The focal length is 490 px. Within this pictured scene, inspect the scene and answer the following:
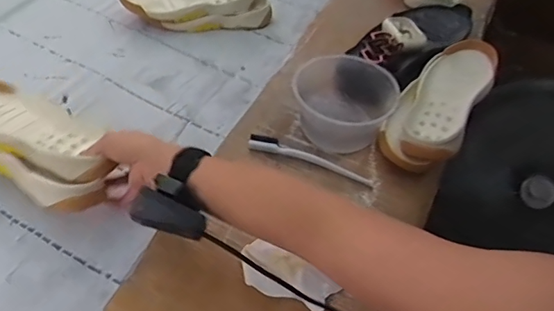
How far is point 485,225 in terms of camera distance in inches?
50.01

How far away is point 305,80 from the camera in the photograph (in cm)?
64.8

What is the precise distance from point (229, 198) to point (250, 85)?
14.82 inches

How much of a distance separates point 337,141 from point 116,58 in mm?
411

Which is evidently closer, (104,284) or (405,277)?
(405,277)

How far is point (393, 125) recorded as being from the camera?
0.661 metres

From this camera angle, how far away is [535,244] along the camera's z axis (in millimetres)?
1255

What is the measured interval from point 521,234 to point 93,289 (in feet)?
3.554

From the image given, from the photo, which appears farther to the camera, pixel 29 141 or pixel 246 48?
pixel 246 48

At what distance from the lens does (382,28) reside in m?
0.805

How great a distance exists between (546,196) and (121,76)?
0.955 meters

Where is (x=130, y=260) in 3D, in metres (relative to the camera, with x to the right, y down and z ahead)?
(-0.168, 0.121, 0.559)

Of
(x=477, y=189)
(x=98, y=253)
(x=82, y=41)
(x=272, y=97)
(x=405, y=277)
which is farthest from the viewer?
(x=477, y=189)

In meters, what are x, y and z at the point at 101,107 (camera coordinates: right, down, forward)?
(-0.263, -0.073, 0.733)

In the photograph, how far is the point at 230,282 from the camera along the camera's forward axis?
0.517m

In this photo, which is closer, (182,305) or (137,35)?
(182,305)

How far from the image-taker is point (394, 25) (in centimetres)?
78.0

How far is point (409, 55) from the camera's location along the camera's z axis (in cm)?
75.4

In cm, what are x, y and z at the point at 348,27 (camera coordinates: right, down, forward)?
(13.4, -24.2, 92.0)

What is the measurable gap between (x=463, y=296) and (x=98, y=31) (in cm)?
74.0

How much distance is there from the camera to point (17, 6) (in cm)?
86.2

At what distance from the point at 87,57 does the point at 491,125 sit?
2.691 feet

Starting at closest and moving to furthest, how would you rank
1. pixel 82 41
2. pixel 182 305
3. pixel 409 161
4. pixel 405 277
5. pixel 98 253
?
pixel 405 277, pixel 182 305, pixel 98 253, pixel 409 161, pixel 82 41
